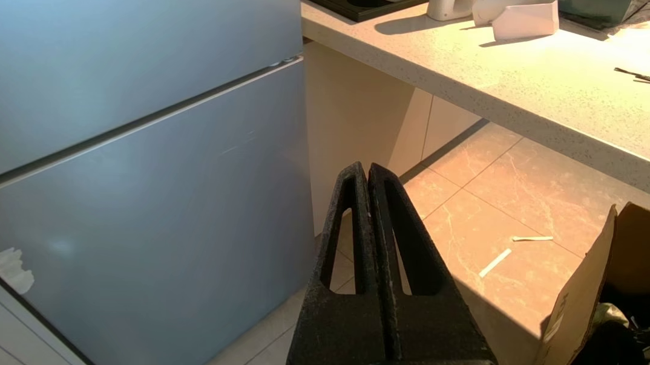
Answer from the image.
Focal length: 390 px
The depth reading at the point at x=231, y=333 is 116 centimeters.
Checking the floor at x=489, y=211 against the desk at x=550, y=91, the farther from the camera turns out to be the floor.
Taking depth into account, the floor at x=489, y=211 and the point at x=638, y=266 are 56 centimeters apart.
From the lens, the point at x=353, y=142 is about 124 centimeters away.
